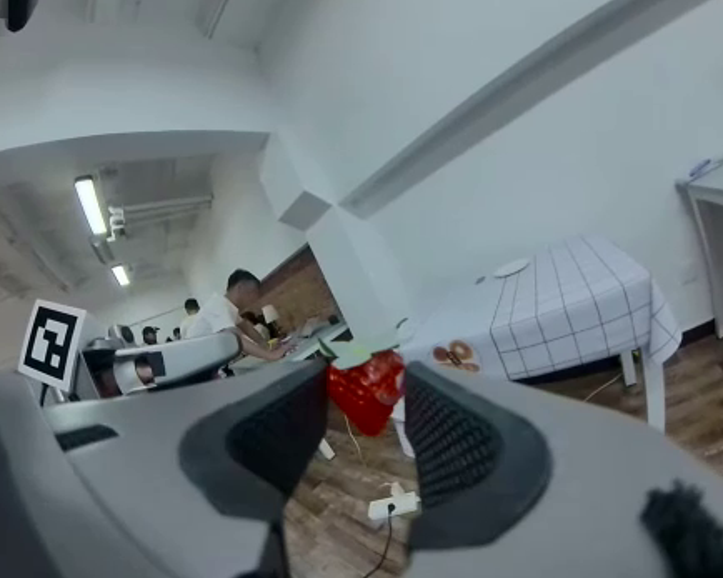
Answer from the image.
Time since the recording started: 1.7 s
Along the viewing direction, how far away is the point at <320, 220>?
approx. 1.58 m
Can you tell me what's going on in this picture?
A gripper holds a red, strawberry-like object with a green top in a white-walled room, with a cloth-covered table on the right and people in the background on the left.
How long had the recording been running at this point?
It had been running for 1.7 s.
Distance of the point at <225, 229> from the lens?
approx. 2.87 m
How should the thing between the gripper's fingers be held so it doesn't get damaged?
Gently, without squeezing hard.
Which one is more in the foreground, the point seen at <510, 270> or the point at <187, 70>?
the point seen at <510, 270>
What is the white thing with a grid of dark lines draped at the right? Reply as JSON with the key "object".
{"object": "tablecloth"}
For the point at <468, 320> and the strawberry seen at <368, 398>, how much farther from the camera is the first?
approx. 0.61 m
